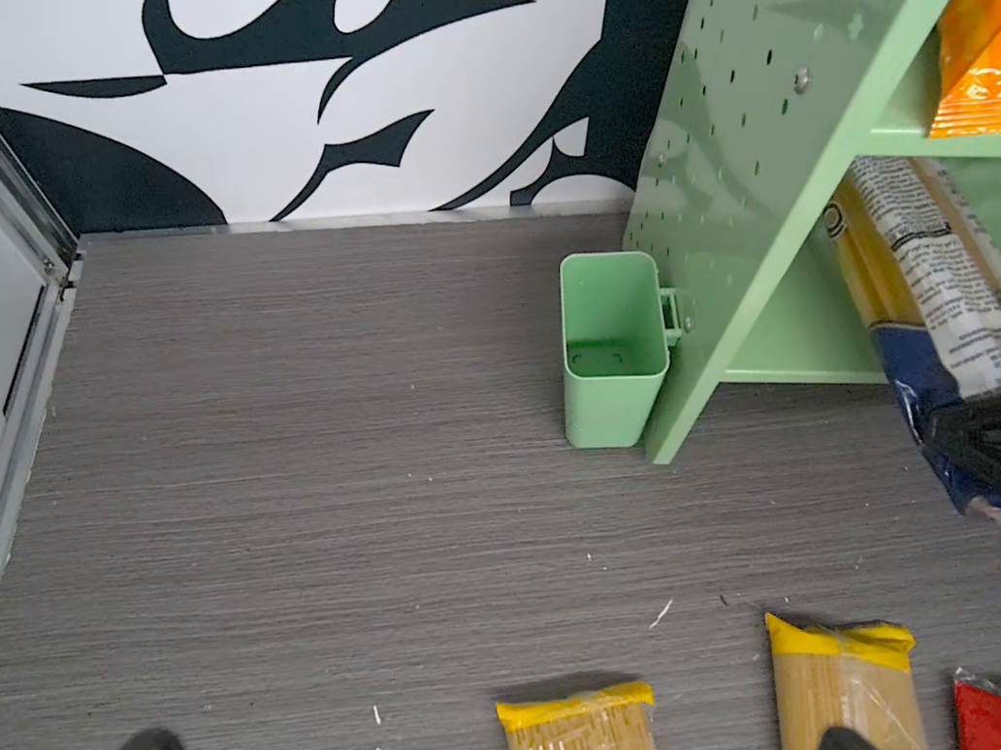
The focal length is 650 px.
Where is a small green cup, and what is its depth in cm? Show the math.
Position in the image: (617, 305)
Edge pixels: (618, 252), (624, 447)
Span in the image = sqrt((624 - 618)^2 + (447 - 252)^2) = 195 px
True span ≈ 12.7 cm
Distance from the camera = focal length * true span / span in the image = 650 * 12.7 / 195 = 42.3 cm
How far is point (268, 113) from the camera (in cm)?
52.4
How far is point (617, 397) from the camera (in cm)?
40.8
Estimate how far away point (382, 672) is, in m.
0.403
